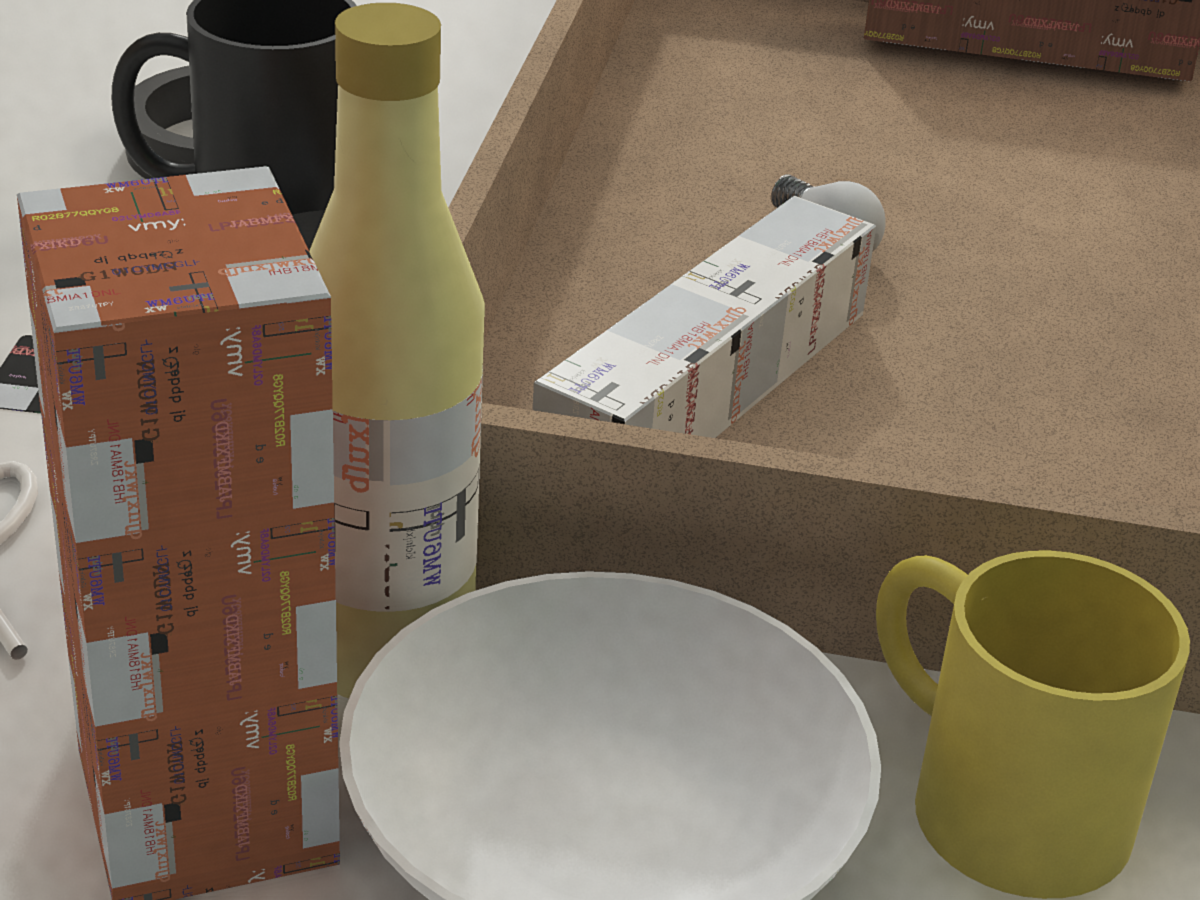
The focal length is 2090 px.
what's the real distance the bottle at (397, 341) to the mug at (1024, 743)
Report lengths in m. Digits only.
0.220
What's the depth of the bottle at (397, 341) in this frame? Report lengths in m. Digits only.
0.623
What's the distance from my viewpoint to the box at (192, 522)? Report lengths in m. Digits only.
0.550
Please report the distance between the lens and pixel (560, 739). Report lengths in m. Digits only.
0.687
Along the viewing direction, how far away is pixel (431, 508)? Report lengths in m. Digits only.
0.661
